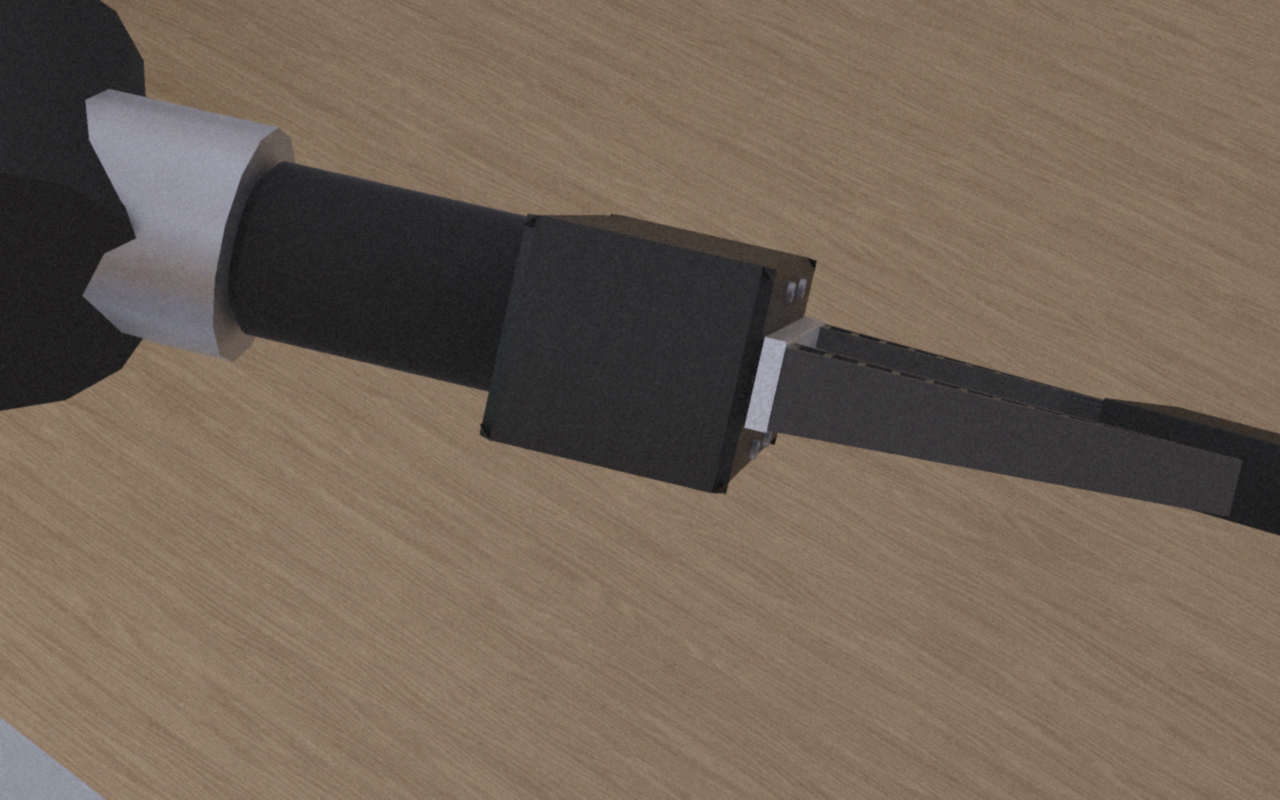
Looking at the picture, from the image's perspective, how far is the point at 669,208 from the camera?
2322 mm

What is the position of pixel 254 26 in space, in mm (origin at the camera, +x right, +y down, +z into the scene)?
(-381, -369, 2543)

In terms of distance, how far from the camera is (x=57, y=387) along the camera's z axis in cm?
65.1

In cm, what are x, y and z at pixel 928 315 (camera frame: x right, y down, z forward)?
(24.8, -7.3, 220.8)

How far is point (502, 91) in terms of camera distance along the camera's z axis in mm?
2452

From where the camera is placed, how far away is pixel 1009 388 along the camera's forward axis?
2.184ft

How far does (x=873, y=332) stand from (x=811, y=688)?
1.269ft

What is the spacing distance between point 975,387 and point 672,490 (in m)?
1.418

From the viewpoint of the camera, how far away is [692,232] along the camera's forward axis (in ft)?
2.247

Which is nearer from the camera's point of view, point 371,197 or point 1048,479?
point 1048,479

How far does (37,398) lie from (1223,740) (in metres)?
1.382

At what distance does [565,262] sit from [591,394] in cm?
3.0

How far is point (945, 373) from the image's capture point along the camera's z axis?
668 mm

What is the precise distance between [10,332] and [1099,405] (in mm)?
275

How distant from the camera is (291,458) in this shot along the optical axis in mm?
2128

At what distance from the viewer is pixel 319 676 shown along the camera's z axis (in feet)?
6.450

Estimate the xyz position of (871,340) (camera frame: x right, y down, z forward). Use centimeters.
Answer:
(6.0, -1.5, 67.0)

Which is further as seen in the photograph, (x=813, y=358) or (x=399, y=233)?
(x=399, y=233)

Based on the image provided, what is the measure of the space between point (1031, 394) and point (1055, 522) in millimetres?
1394

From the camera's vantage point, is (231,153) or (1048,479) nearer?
(1048,479)

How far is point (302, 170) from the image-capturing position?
63.7cm
